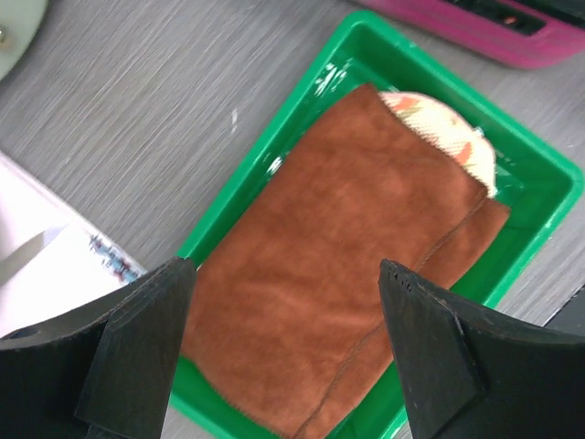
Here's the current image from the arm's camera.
Should the camera swing left or right to carry the green tray at [539, 182] away from the centre of the view?
1: left
2: right
1
If the green tray at [539, 182] is the target, which direction of camera turn would worsen the aim, right or left?
1: right
2: left
2
